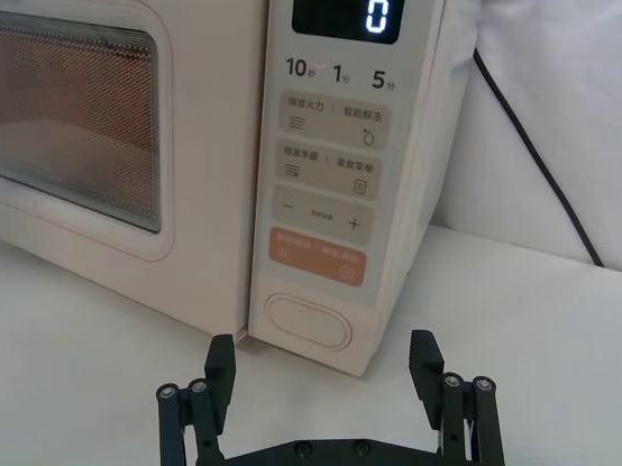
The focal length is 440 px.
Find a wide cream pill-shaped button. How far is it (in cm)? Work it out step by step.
Pixel: (304, 320)
Edges: (265, 304), (351, 338)
Size in the image = √((351 - 265)² + (338 - 304)²) = 92 px
True size ≈ 5.7 cm
Distance = focal length × true size / size in the image = 440 × 5.7 / 92 = 27.3 cm
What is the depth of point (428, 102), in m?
0.213
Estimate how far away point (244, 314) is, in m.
0.294
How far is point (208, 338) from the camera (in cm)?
31.1
